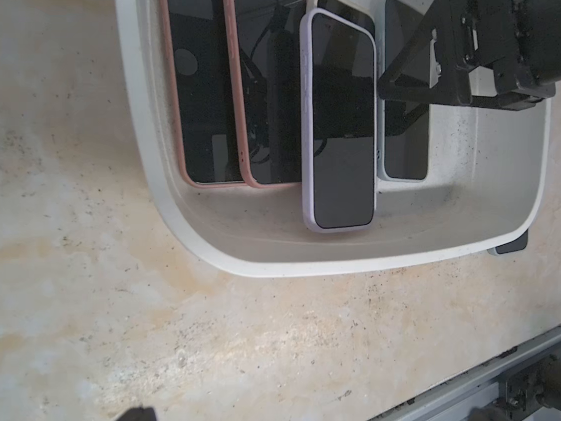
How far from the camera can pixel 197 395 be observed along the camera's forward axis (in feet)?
0.823

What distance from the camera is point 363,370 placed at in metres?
0.317

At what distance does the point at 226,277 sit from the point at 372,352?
0.167 m

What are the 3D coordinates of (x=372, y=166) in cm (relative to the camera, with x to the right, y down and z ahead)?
(7.4, -3.3, 26.6)

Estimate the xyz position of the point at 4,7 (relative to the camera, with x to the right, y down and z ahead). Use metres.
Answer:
(-0.152, -0.105, 0.198)

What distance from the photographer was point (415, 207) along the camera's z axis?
327mm

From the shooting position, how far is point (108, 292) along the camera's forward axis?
0.224 meters

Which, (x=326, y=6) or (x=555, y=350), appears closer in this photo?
(x=326, y=6)

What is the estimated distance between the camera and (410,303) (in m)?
0.339

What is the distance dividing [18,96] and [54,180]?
4.7cm

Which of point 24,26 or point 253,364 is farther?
point 253,364

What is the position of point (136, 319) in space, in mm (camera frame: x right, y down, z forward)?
(-97, 70, 231)

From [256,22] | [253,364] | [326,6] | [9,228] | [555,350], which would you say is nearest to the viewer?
[9,228]

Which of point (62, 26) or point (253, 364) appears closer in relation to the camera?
point (62, 26)

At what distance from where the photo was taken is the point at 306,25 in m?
0.231

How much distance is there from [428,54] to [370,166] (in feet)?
0.315

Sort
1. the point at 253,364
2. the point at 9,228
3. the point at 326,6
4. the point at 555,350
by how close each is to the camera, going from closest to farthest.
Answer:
the point at 9,228 → the point at 326,6 → the point at 253,364 → the point at 555,350

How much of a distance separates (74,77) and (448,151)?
1.079 feet

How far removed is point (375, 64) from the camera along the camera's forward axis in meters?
0.262

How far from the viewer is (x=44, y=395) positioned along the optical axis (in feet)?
0.692

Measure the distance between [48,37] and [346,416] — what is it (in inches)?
14.05

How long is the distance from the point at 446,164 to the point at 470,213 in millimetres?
55

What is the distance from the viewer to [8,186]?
0.201m
